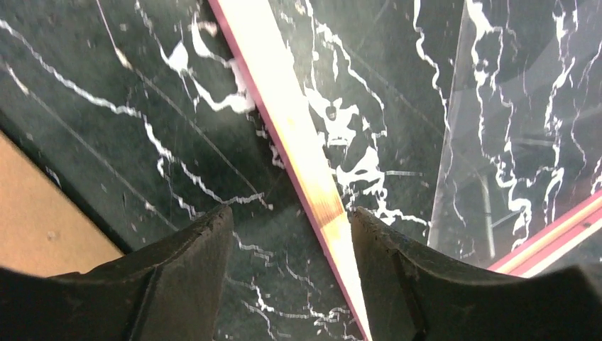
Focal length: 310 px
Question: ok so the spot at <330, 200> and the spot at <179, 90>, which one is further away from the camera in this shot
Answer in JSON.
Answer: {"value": "spot at <330, 200>"}

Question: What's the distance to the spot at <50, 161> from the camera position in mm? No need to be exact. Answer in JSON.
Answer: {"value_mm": 116}

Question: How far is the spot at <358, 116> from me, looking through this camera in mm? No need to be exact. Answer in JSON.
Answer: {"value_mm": 161}

